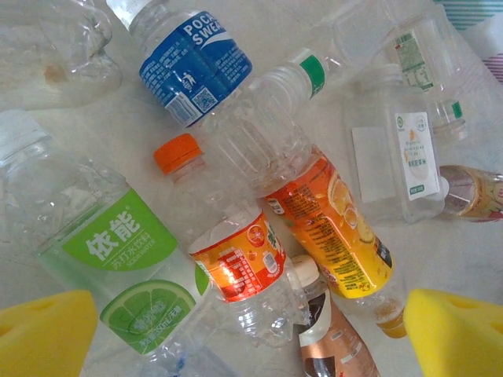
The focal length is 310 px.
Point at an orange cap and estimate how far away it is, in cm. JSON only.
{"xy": [181, 149], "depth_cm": 20.0}
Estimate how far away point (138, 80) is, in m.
0.219
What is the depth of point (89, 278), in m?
0.148
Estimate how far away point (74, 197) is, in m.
0.150
